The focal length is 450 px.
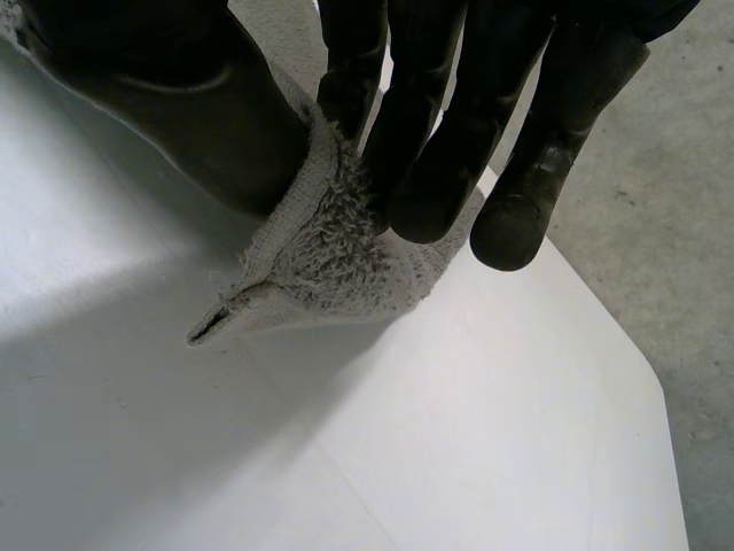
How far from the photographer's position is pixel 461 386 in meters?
0.28

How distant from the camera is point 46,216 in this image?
0.540 ft

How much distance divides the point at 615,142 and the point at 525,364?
1.225ft

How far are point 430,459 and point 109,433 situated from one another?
148mm

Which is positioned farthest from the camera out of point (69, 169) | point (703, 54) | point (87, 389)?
point (703, 54)

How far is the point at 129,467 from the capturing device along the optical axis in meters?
0.14

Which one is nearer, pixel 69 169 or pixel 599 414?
pixel 69 169

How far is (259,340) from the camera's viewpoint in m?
0.20

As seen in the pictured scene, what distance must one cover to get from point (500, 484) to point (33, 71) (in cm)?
31.1

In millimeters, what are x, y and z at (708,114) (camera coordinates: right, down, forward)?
(401, -183, 519)

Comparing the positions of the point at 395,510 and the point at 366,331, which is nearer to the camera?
the point at 395,510

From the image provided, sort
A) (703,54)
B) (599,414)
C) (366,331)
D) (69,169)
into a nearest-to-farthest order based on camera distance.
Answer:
1. (69,169)
2. (366,331)
3. (599,414)
4. (703,54)

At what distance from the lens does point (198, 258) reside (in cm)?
20.1

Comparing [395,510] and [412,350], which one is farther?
[412,350]

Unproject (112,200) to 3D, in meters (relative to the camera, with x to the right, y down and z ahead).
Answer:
(-0.105, -0.030, 0.188)

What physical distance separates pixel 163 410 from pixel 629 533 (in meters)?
0.34

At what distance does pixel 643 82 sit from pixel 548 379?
403 millimetres

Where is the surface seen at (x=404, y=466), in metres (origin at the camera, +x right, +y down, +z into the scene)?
(0.019, 0.091, 0.211)

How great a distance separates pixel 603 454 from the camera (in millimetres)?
363

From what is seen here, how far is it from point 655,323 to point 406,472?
0.56m

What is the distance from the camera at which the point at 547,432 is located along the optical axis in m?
0.32

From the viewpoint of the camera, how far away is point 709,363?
597mm

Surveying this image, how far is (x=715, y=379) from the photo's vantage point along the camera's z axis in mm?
599
